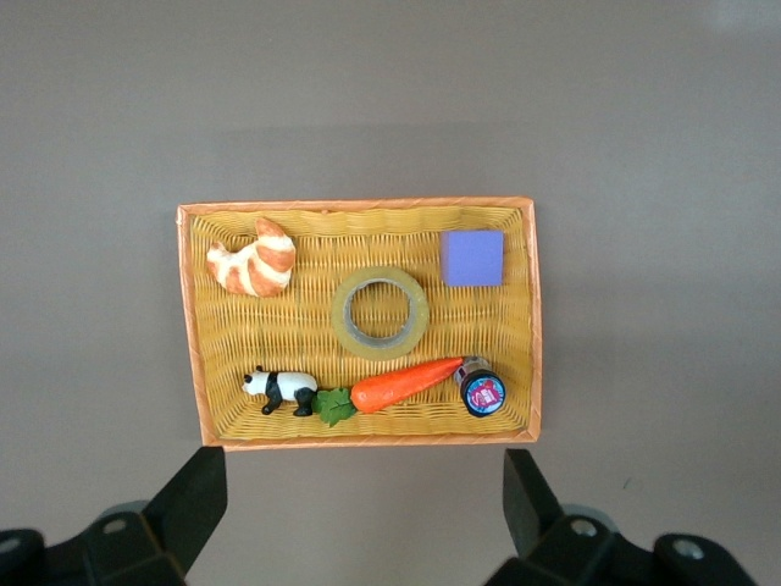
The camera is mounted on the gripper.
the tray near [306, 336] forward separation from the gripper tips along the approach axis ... 16.9 inches
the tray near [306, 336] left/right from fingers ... left by 4.0 inches
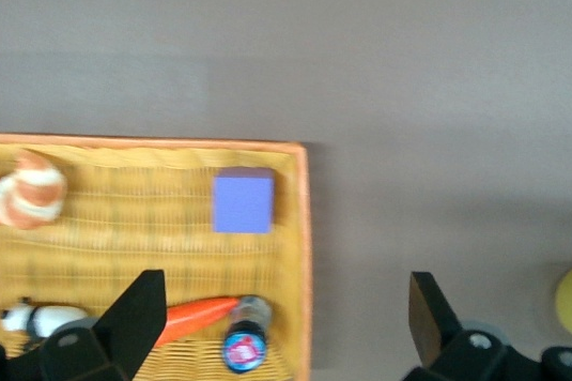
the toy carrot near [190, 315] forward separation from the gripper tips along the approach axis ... 12.0 inches
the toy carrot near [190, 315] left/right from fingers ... left by 5.3 inches
